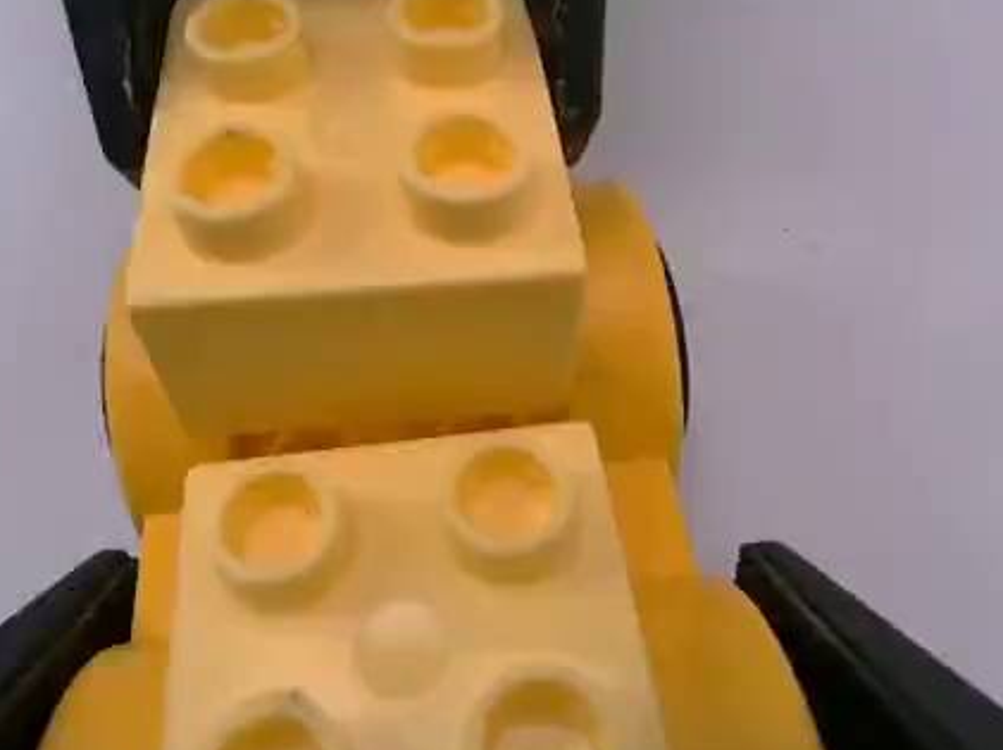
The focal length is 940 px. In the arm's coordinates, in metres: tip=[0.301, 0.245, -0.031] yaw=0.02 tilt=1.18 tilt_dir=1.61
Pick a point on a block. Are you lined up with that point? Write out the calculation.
Block: at (406, 639)
Where the gripper would land if it went straight down: (445, 601)
Error right in the picture ≈ -0.001 m
Error up in the picture ≈ -0.014 m
Picture right, in the arm's axes = (cos(yaw), sin(yaw)) = (cos(0.02), sin(0.02)) = (1.000, 0.020)
Picture up, in the arm's axes = (-sin(yaw), cos(yaw)) = (-0.020, 1.000)
Move = error right * picture right + error up * picture up = -0.001 * (1.000, 0.020) + (-0.014) * (-0.020, 1.000) = (-0.001, -0.014) m
Goal = tip + move = (0.301, 0.245) + (-0.001, -0.014) = (0.300, 0.231) m
Distance to move = sqrt((-0.001)^2 + (-0.014)^2) = 0.014 m
Lined up (within 0.02 m)? 0.014 < 0.02, so yes
